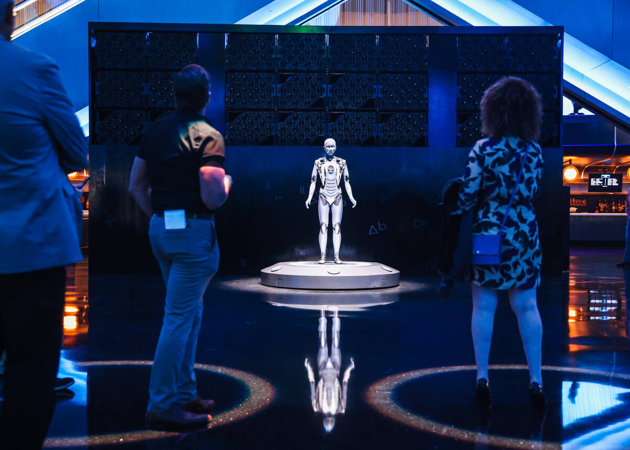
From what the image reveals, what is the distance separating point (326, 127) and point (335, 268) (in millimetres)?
2615

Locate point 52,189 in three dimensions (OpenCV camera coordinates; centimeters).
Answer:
(-76, -10, 173)

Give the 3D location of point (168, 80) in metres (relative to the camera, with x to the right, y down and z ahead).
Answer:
(-2.22, -2.18, 8.98)

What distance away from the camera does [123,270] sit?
9000mm

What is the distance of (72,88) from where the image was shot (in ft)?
39.9

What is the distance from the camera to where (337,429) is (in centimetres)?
255

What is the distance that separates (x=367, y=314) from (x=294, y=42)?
5110mm

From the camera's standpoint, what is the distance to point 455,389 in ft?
10.3

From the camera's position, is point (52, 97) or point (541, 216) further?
point (541, 216)

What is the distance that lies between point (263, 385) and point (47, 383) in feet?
5.56

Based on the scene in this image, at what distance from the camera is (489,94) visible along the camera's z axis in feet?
9.53

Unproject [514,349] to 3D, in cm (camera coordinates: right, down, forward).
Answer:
(137, 86, 407)

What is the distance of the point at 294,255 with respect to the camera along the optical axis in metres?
9.06

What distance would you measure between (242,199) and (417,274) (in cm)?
290

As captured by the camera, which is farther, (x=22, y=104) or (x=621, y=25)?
(x=621, y=25)

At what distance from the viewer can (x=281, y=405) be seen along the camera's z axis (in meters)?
2.88

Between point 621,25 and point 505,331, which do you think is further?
point 621,25

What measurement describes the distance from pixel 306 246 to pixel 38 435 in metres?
7.48

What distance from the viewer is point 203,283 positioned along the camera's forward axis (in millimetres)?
2520

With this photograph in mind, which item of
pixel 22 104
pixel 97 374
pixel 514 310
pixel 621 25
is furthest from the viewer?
pixel 621 25

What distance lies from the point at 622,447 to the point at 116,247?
311 inches

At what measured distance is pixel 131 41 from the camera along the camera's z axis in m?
8.91

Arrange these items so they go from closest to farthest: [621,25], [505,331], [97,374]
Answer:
[97,374], [505,331], [621,25]
